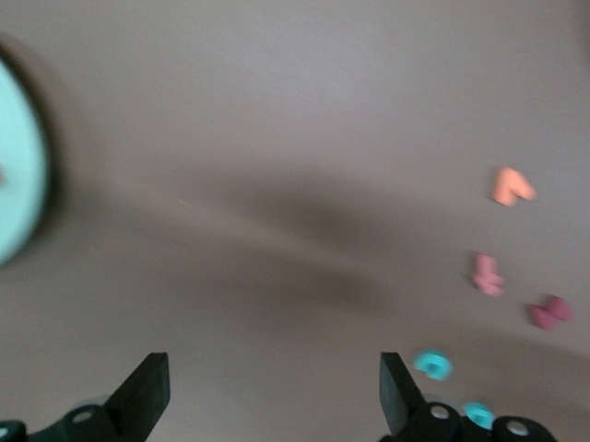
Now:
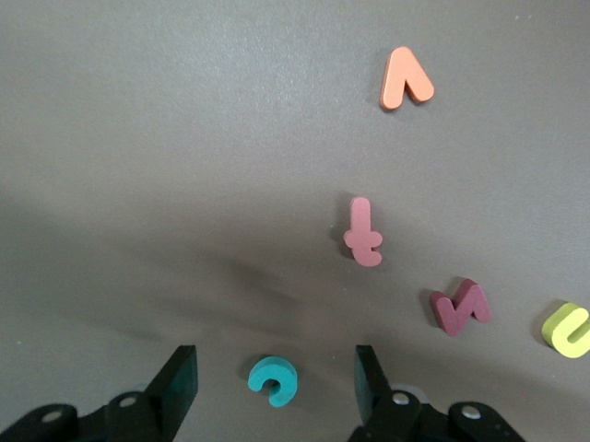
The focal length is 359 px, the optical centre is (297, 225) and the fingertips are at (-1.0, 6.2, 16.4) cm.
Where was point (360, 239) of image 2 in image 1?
[485, 279]
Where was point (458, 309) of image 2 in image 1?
[552, 316]
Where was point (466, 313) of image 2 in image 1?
[557, 317]
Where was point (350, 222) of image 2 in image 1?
[477, 269]
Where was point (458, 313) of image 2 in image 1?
[552, 318]
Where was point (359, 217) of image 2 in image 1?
[484, 267]
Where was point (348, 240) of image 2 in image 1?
[476, 280]
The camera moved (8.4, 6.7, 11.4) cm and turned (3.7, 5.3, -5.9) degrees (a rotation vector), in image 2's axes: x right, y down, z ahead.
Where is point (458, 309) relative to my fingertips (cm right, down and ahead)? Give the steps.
Same point in image 1: (552, 316)
Lens distortion: too large to triangulate
Depth by eye ≈ 17.4 cm
Right of the camera ≈ 7.9 cm
Down from the camera ≈ 4.2 cm
From the fingertips = (right, down, depth) - fingertips = (7.9, 4.2, 17.4) - (-1.0, 6.2, 16.4) = (8.9, -2.0, 1.0) cm
Would closing now pinch that exact spot? no
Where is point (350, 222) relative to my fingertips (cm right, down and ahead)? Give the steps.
Same point in image 1: (477, 269)
Lens distortion: small
Without the rotation = (477, 269) rotated by (-3.7, -5.3, 5.9) degrees = (433, 307)
Shift in y = 307 - 222 = 85 px
Pixels from centre = 307 - 225 = 82 px
Depth = (focal length · move down - pixels from centre · move ahead) / shift = (359 · 6.7 - 82 · 11.4) / 85 = (2405.3 - 934.8) / 85 = 1470.5 / 85 = 17.3 cm
Right of the camera = (x - centre x) · depth / focal length = (350 - 297) · 17.3 / 359 = 2.6 cm
Down from the camera = (y - centre y) · depth / focal length = (222 - 225) · 17.3 / 359 = -0.1 cm
From the fingertips = (right, down, depth) - fingertips = (2.6, -0.1, 17.3) - (-1.0, 6.2, 16.4) = (3.6, -6.3, 0.9) cm
Would closing now pinch that exact spot? no
